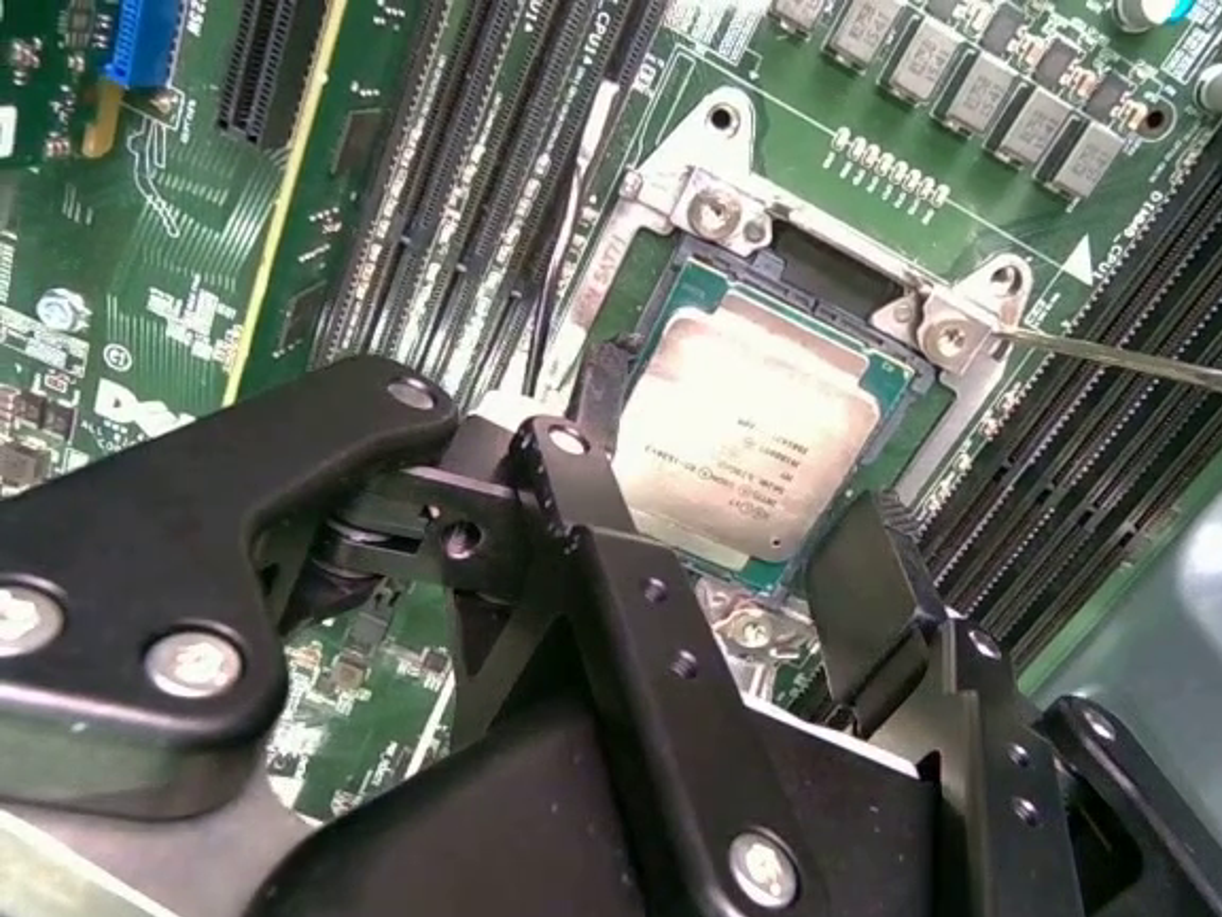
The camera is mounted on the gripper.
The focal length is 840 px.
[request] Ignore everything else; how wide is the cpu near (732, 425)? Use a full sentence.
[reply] Side to side, the width of the cpu near (732, 425) is about 43 millimeters.
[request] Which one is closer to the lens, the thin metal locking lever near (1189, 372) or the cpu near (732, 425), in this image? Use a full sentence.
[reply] Comparing the thin metal locking lever near (1189, 372) with the cpu near (732, 425), the nearer to the camera is the thin metal locking lever.
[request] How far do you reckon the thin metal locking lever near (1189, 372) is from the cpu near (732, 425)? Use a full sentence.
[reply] The 3D distance between the thin metal locking lever near (1189, 372) and the cpu near (732, 425) comes to 72 millimeters.
